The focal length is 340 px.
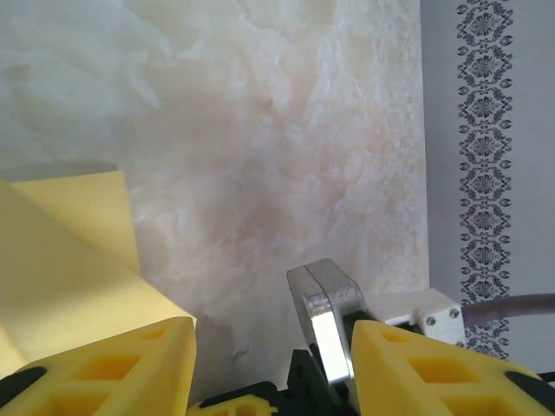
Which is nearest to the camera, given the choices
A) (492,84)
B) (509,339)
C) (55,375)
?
(55,375)

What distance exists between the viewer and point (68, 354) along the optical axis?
69 mm

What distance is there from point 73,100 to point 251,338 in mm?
159

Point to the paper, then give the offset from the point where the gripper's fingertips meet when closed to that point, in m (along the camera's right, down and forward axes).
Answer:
[61,259], offset (-0.078, -0.016, 0.030)

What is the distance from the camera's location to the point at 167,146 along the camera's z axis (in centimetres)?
16.0

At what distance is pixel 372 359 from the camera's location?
0.077 m

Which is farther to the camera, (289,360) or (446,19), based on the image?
(446,19)

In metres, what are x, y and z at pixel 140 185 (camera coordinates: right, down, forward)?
(-0.058, -0.011, 0.149)

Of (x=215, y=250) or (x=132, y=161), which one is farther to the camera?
(x=215, y=250)

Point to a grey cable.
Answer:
[512,307]

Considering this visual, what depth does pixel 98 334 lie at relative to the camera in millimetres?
135

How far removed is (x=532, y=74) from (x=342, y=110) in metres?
0.358

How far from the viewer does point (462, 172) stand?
1.769 ft

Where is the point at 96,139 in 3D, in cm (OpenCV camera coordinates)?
(-6.9, -2.8, 13.4)

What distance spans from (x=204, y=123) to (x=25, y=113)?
0.080 meters

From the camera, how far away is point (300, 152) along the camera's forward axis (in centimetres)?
24.9

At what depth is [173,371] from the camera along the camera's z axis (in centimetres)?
7.5

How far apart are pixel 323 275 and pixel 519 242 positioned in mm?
508

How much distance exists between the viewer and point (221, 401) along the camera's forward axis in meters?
0.165
